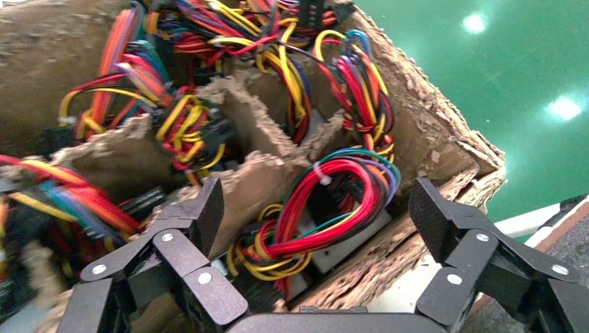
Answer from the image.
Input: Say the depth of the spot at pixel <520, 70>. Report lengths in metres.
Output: 1.138 m
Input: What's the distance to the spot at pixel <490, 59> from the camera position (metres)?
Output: 1.151 m
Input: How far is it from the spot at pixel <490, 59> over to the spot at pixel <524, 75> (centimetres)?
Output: 13.4 cm
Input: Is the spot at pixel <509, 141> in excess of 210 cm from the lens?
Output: No
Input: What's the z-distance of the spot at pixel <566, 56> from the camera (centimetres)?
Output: 117.6 cm
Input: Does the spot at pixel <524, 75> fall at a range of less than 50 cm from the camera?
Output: No
